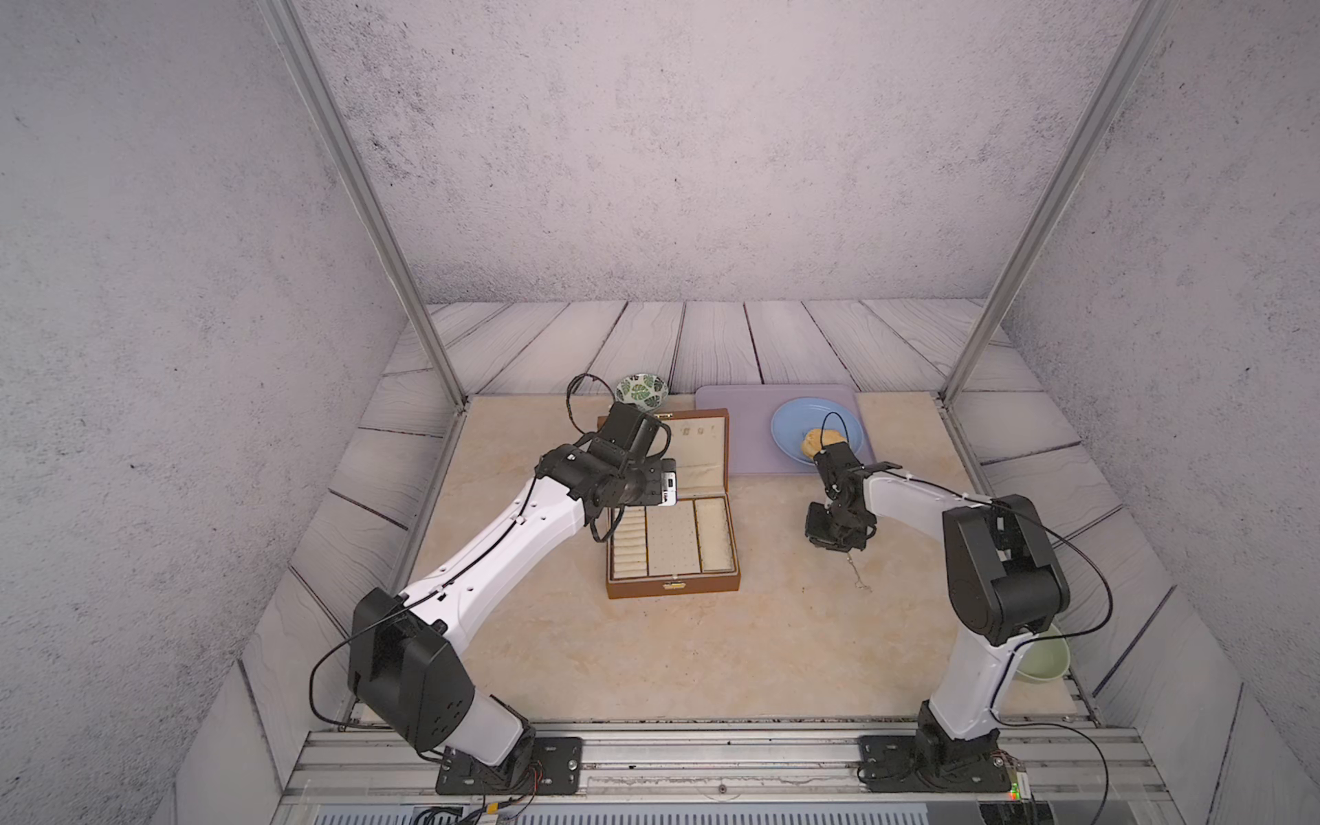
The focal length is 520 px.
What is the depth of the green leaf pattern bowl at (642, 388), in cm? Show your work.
Edge pixels: (619, 379), (665, 398)
Physical size ≈ 11.7 cm
Apparent size = √((665 - 619)² + (398 - 379)²) = 50 px
Distance = focal length · physical size / apparent size = 520 · 11.7 / 50 = 121.7 cm
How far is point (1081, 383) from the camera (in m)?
0.872
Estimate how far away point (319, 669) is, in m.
0.427
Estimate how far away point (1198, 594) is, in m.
0.680
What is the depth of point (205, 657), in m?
0.601
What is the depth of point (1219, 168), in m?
0.644
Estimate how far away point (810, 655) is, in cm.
85.4
